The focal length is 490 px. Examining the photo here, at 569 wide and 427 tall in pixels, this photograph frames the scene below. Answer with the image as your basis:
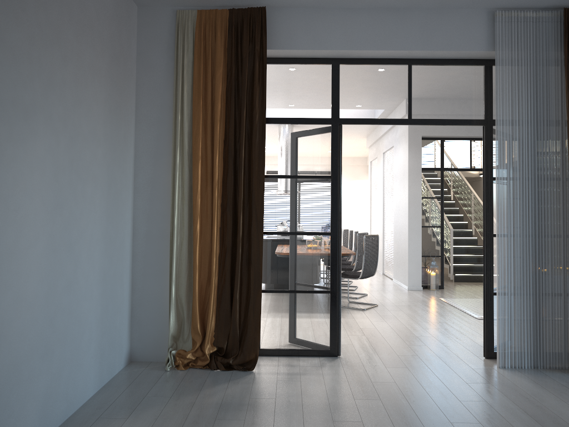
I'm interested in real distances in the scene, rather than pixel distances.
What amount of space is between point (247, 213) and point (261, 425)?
173 centimetres

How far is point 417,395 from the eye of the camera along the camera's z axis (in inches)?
137

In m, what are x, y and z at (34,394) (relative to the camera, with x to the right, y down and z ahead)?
(-1.33, 1.03, 2.62)

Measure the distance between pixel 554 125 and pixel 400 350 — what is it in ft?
7.94

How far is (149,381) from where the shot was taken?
370 cm

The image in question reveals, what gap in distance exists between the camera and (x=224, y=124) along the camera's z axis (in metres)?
4.22

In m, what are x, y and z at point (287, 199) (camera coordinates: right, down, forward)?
(0.02, -0.01, 4.47)

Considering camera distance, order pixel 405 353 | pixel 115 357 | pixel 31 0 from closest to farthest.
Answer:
pixel 31 0, pixel 115 357, pixel 405 353

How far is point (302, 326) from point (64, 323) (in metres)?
2.12

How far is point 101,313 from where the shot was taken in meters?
3.55

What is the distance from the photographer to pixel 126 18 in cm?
405

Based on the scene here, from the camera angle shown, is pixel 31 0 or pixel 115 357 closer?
pixel 31 0

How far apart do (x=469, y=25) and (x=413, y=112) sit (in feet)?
2.83

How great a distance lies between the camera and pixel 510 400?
340 centimetres

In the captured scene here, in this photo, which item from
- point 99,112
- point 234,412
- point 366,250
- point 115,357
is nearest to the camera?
point 234,412

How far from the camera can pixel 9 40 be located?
2.36m

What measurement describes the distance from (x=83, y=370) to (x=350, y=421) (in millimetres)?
1760

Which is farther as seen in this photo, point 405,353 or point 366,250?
point 366,250

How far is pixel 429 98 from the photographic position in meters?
4.49

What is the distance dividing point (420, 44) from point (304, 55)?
40.1 inches

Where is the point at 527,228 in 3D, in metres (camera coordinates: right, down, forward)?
(2.05, 0.23, 4.17)

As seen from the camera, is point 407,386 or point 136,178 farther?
point 136,178

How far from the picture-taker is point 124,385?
3.61 metres
